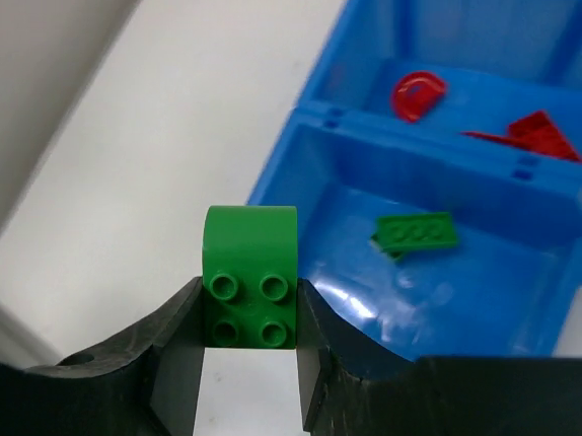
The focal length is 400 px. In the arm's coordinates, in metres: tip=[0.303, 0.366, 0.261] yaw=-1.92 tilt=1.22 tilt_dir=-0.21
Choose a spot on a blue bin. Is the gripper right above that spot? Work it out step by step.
Blue bin: at (410, 134)
Spot straight below the gripper: (250, 288)
Offset right in the image: about 0.066 m
Offset up in the image: about 0.131 m
Image right, in the arm's axes = (cos(yaw), sin(yaw)) = (cos(-1.92), sin(-1.92)) = (-0.342, -0.940)
Image up, in the arm's axes = (-sin(yaw), cos(yaw)) = (0.940, -0.342)
Move = offset right * image right + offset up * image up = 0.066 * (-0.342, -0.940) + 0.131 * (0.940, -0.342) = (0.101, -0.107) m
Goal = tip + move = (0.303, 0.366) + (0.101, -0.107) = (0.404, 0.259) m
Distance to move = sqrt(0.101^2 + (-0.107)^2) = 0.147 m
Lined up (within 0.02 m)? 0.147 >= 0.02, so no
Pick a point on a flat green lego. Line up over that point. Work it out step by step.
Flat green lego: at (419, 233)
Spot straight below the gripper: (250, 288)
Offset right in the image: about 0.066 m
Offset up in the image: about 0.084 m
Image right, in the arm's axes = (cos(yaw), sin(yaw)) = (cos(-1.92), sin(-1.92)) = (-0.342, -0.940)
Image up, in the arm's axes = (-sin(yaw), cos(yaw)) = (0.940, -0.342)
Move = offset right * image right + offset up * image up = 0.066 * (-0.342, -0.940) + 0.084 * (0.940, -0.342) = (0.056, -0.091) m
Goal = tip + move = (0.303, 0.366) + (0.056, -0.091) = (0.359, 0.275) m
Distance to move = sqrt(0.056^2 + (-0.091)^2) = 0.107 m
Lined up before the move (within 0.02 m)? 0.107 >= 0.02, so no
